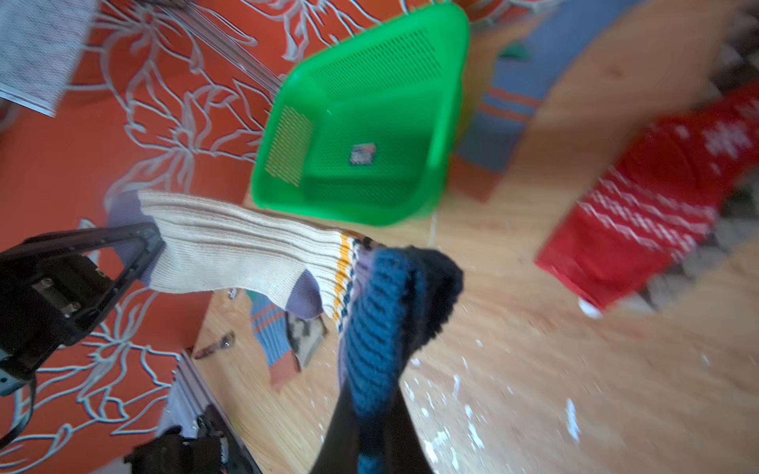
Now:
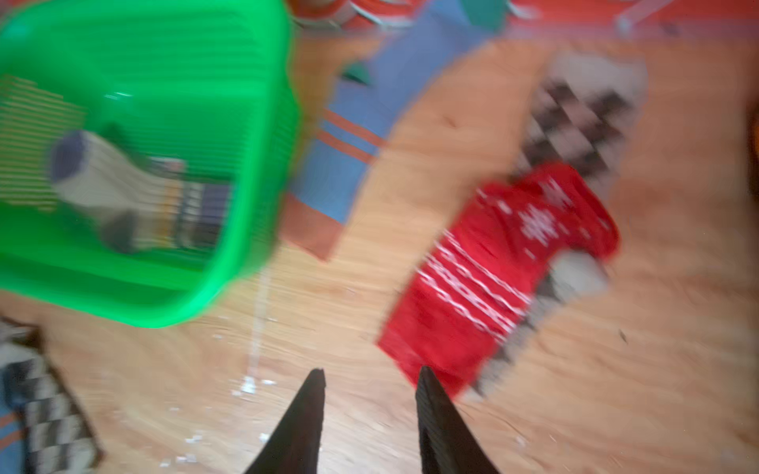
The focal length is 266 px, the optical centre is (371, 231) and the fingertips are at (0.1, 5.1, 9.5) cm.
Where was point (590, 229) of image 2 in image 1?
out of view
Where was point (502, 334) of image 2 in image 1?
[678, 250]
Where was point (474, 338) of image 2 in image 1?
[644, 254]
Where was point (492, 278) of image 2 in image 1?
[665, 201]
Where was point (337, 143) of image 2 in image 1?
[496, 112]
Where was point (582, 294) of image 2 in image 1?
out of view
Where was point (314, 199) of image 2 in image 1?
[477, 156]
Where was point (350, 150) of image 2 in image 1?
[509, 115]
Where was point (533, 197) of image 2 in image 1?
[722, 115]
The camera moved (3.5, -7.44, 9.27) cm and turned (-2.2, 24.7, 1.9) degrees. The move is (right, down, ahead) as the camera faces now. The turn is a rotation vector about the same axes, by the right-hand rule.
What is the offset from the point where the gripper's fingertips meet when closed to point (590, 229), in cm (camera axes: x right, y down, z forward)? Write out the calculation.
Match in image 1: out of view, so can't triangulate
Depth ≈ 19.6 cm
Right of the camera = (x − centre x) × depth / focal length = (590 − 371) × 19.6 / 266 = 16.1 cm
Down from the camera = (y − centre y) × depth / focal length = (229 − 231) × 19.6 / 266 = -0.1 cm
Offset = (right, down, depth) − fingertips = (16.1, -0.1, 19.6) − (0.1, 5.1, 9.5) = (16.0, -5.2, 10.1) cm
Between the fingers? no
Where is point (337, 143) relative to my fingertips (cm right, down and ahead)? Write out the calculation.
Match in image 1: (496, 112)
Lens distortion: small, but non-square pixels can throw off triangulation
Depth ≈ 26.9 cm
Right of the camera ≈ -3.5 cm
Down from the camera ≈ -8.3 cm
Offset = (right, down, depth) − fingertips = (-3.5, -8.3, 26.9) − (0.1, 5.1, 9.5) = (-3.6, -13.4, 17.4) cm
Between the fingers? no
